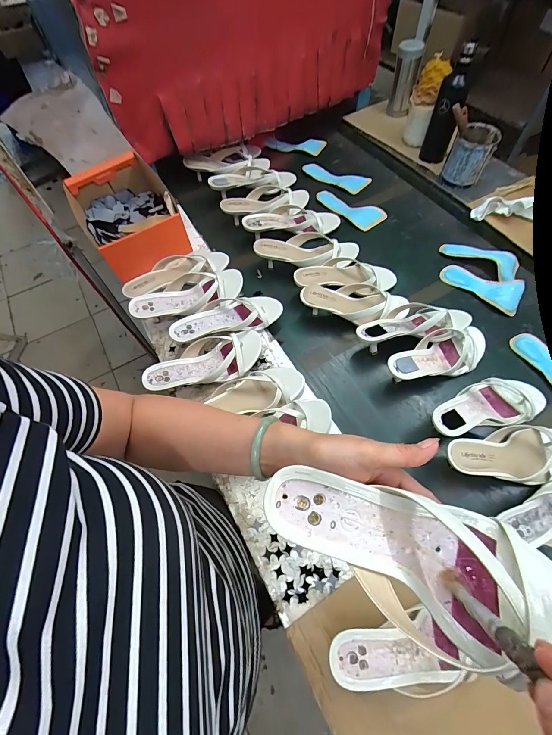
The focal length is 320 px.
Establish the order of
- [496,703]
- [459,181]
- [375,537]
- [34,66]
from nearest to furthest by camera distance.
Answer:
1. [375,537]
2. [496,703]
3. [459,181]
4. [34,66]

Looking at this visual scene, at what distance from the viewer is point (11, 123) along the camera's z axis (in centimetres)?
77.8

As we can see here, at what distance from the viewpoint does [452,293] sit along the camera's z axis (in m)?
0.775

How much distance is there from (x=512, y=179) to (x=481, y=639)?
1.262 meters

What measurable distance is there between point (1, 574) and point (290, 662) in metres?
1.242

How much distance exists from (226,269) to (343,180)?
57.8cm

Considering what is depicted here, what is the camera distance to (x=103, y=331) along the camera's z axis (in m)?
1.744

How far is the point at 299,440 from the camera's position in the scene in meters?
0.269

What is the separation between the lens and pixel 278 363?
64.8cm

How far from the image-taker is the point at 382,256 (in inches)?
33.87

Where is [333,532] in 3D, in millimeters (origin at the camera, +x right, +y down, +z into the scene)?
(43, 124, 244)

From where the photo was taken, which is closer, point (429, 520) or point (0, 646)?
point (0, 646)

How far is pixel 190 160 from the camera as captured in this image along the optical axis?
0.971 meters

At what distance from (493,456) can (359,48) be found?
138.1cm

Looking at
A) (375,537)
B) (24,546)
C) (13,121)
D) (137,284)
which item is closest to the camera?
(24,546)

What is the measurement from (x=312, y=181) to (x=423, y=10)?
0.754 m

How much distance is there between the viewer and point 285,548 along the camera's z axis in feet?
1.642

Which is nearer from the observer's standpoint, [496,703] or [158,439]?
[158,439]

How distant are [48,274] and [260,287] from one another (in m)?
1.718

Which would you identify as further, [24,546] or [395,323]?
[395,323]

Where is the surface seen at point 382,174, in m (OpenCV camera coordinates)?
(0.351, -0.639, 1.067)

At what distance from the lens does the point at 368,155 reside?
112.3 centimetres

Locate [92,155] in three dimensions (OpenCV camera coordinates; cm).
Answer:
(-48.5, -56.2, 85.4)
